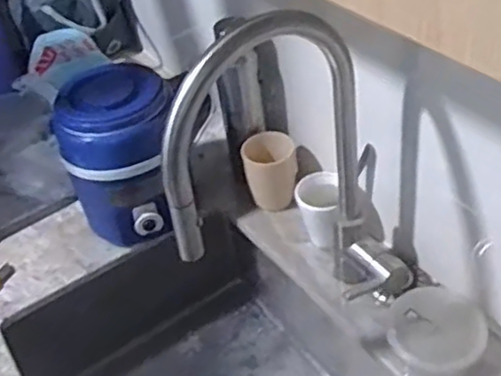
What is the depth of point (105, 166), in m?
0.92
